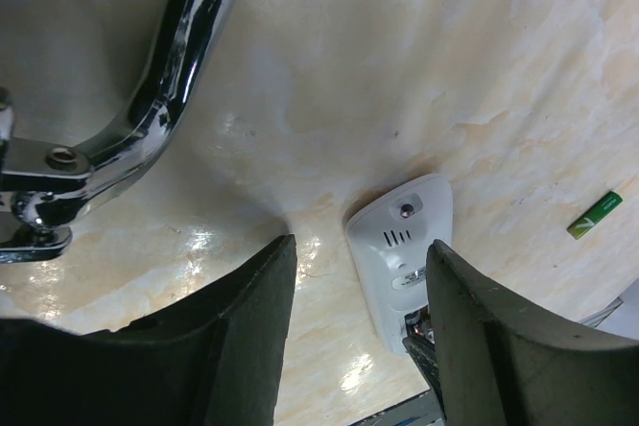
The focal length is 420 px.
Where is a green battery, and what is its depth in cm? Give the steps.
Pixel: (595, 213)
Opposite edges: (572, 234), (618, 194)
Apparent size = √((618 - 572)² + (234 - 194)²) = 61 px
True size ≈ 4.3 cm
Depth = focal length · true size / apparent size = 420 · 4.3 / 61 = 29.6 cm
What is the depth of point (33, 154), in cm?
6.0
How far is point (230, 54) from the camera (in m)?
0.10
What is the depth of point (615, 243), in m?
0.42
